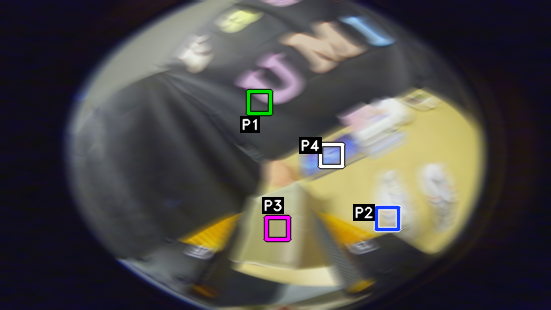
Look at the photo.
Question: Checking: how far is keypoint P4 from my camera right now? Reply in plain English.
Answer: I'd estimate 57.8 centimetres.

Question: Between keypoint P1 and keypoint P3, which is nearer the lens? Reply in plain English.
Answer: Keypoint P3 sits closer.

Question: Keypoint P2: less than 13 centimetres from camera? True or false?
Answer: False

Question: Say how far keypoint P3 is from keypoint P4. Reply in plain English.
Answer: They're about 40.6 centimetres apart.

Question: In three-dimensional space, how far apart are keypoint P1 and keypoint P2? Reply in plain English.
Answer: Roughly 89.1 centimetres.

